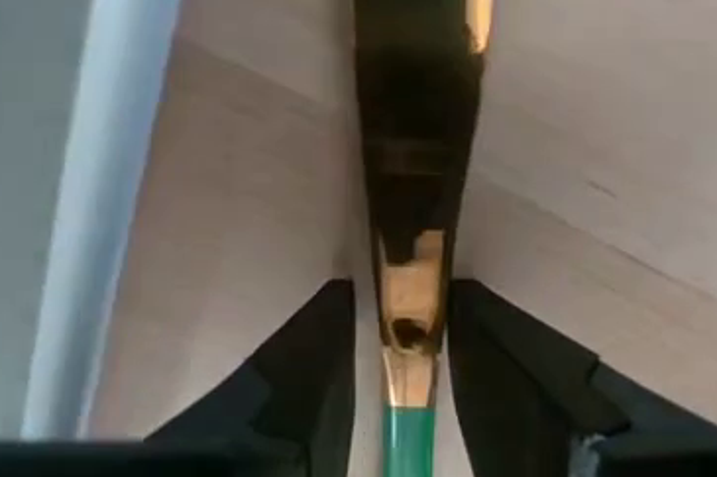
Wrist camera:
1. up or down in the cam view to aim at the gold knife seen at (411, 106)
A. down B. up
B
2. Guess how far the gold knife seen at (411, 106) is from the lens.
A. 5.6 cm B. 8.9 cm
B
